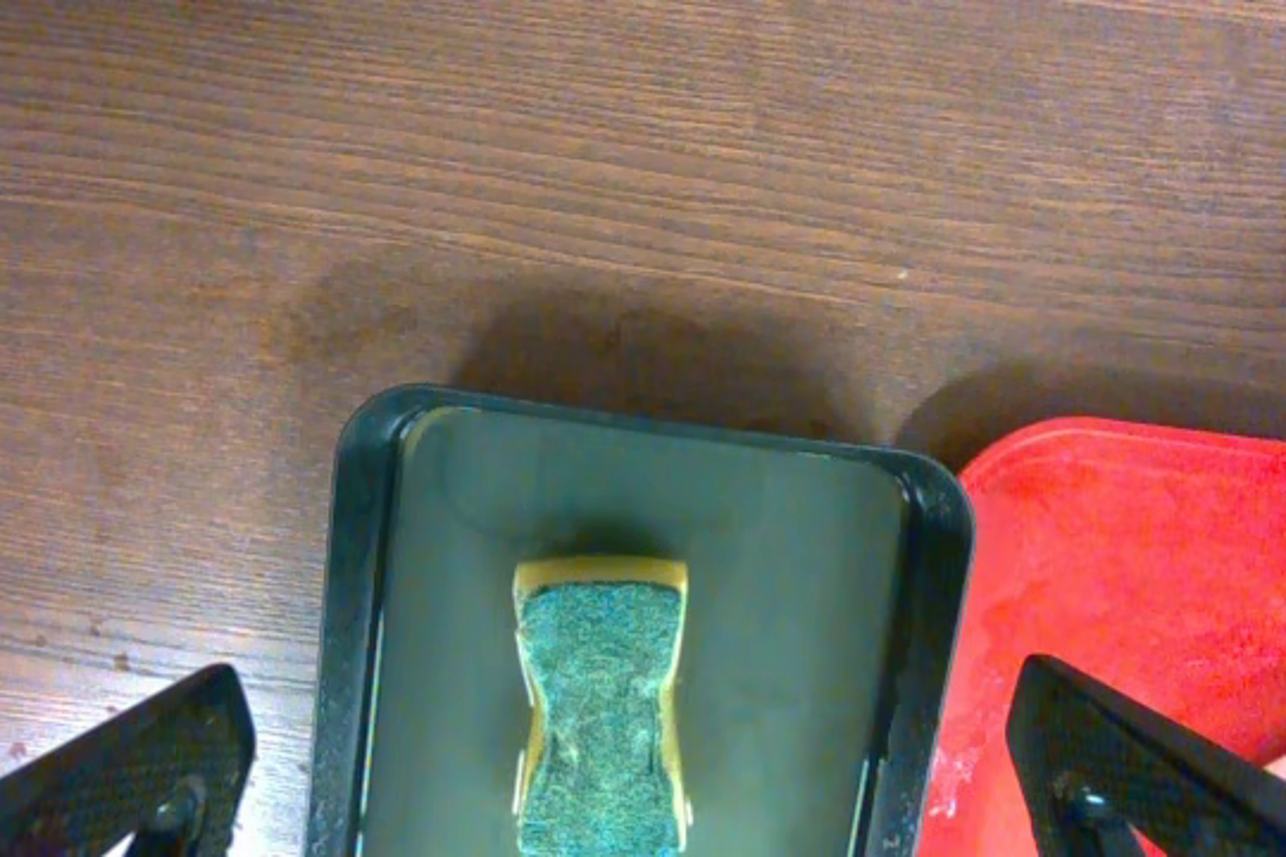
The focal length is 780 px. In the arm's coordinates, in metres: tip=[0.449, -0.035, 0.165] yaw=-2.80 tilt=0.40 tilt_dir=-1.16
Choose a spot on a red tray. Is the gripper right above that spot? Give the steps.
Red tray: at (1187, 563)
Spot straight below the gripper: (648, 503)
Error right in the image ≈ 0.187 m
Error up in the image ≈ -0.019 m
Image right, in the arm's axes = (cos(yaw), sin(yaw)) = (cos(-2.80), sin(-2.80)) = (-0.942, -0.335)
Image up, in the arm's axes = (-sin(yaw), cos(yaw)) = (0.335, -0.942)
Move = error right · image right + error up · image up = 0.187 · (-0.942, -0.335) + (-0.019) · (0.335, -0.942) = (-0.183, -0.045) m
Target = tip + move = (0.449, -0.035) + (-0.183, -0.045) = (0.266, -0.080) m
Distance to move = √((-0.183)² + (-0.045)²) = 0.188 m
Lined up (within 0.02 m)? 0.188 ≥ 0.02, so no
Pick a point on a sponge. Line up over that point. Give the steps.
Sponge: at (598, 801)
Spot straight below the gripper: (648, 503)
Error right in the image ≈ -0.014 m
Error up in the image ≈ -0.092 m
Image right, in the arm's axes = (cos(yaw), sin(yaw)) = (cos(-2.80), sin(-2.80)) = (-0.942, -0.335)
Image up, in the arm's axes = (-sin(yaw), cos(yaw)) = (0.335, -0.942)
Move = error right · image right + error up · image up = -0.014 · (-0.942, -0.335) + (-0.092) · (0.335, -0.942) = (-0.018, 0.091) m
Target = tip + move = (0.449, -0.035) + (-0.018, 0.091) = (0.431, 0.056) m
Distance to move = √((-0.018)² + 0.091²) = 0.093 m
Lined up before the move (within 0.02 m)? 0.093 ≥ 0.02, so no
